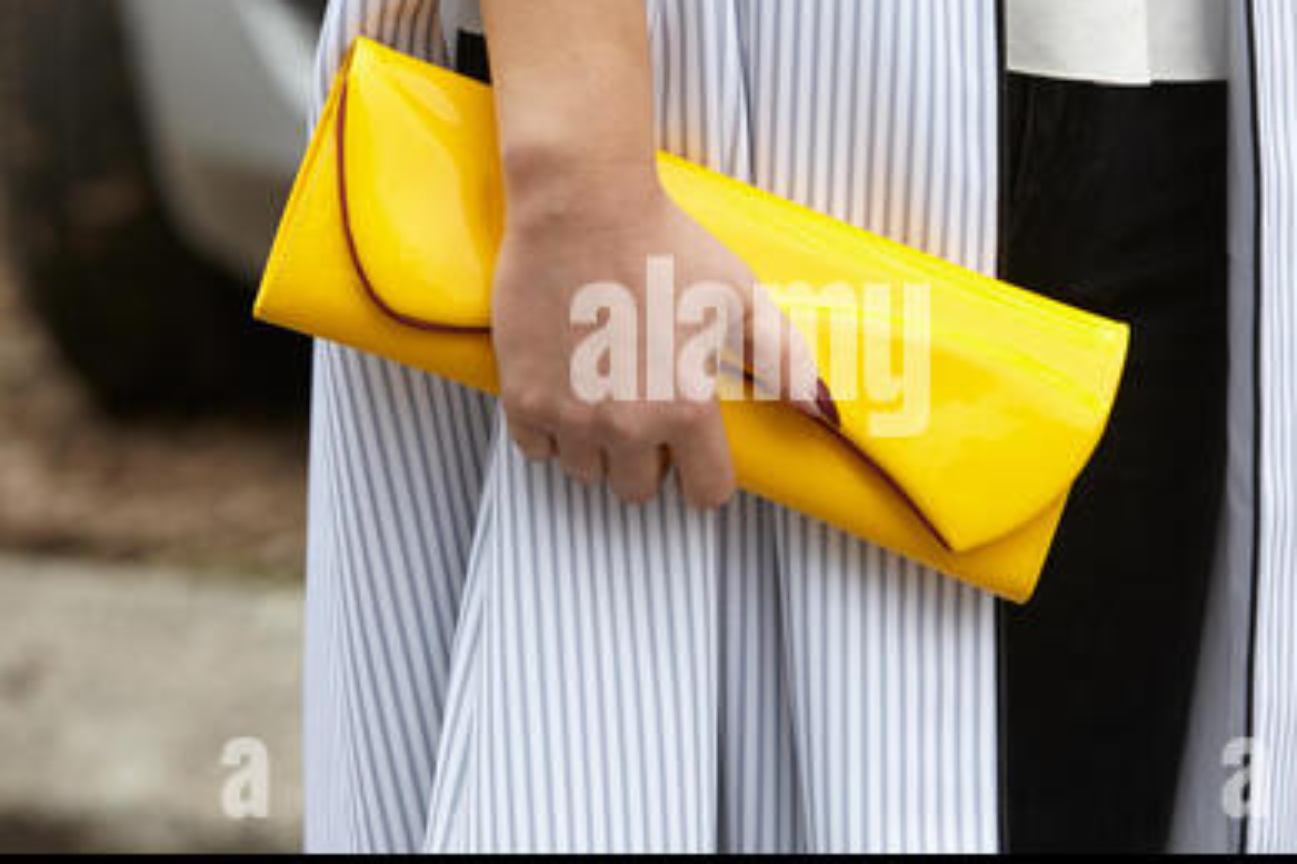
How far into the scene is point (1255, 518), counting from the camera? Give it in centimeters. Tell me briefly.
Along the camera's viewing axis, point (1255, 518) is 117.1 cm out.
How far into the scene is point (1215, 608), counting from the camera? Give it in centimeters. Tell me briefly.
Along the camera's viewing axis, point (1215, 608) is 121.1 cm out.
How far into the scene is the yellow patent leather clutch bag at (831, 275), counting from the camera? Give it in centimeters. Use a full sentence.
Along the camera's viewing axis, the yellow patent leather clutch bag at (831, 275) is 107.9 cm out.
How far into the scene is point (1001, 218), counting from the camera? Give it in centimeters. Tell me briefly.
Along the camera's viewing axis, point (1001, 218) is 110.9 cm out.
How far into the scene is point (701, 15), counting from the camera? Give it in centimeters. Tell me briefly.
Along the camera's viewing axis, point (701, 15) is 106.7 cm out.
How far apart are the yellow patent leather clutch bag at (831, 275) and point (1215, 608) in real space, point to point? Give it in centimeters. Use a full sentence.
The yellow patent leather clutch bag at (831, 275) and point (1215, 608) sit about 24.0 cm from each other.
